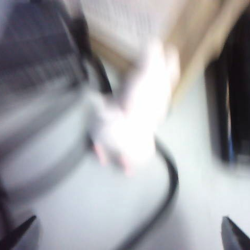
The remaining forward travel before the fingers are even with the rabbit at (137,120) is 5.2 cm.
